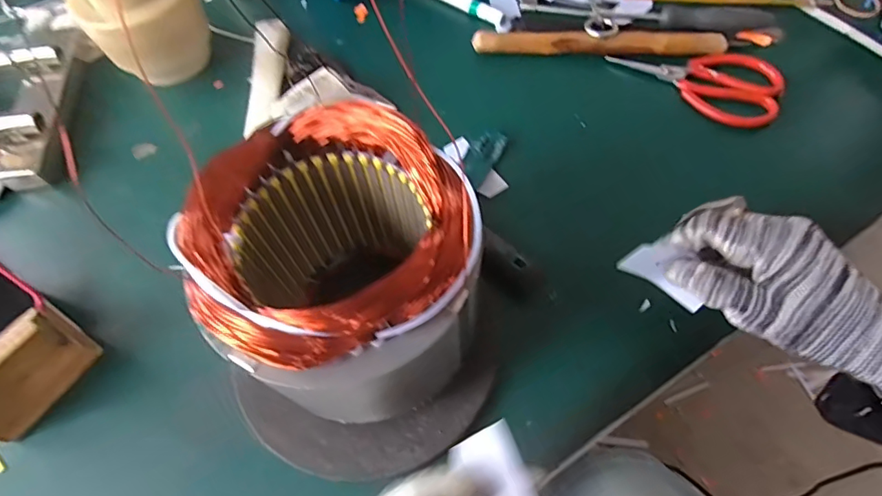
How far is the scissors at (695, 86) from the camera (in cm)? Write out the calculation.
Edge pixels: (604, 57), (779, 100)
Physical span parallel to the image plane ≈ 17.6 cm
Span in pixels = sqrt((779 - 604)^2 + (100 - 57)^2) = 180 px
Focal length ≈ 500 px
Depth = focal length * physical span / span in pixels = 500 * 17.6 / 180 = 48.9 cm
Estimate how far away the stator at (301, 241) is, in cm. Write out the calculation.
Edge pixels: (341, 100), (341, 423)
Physical span parallel to the image plane ≈ 19.4 cm
Span in pixels = 423 - 100 = 323 px
Depth = focal length * physical span / span in pixels = 500 * 19.4 / 323 = 30.0 cm
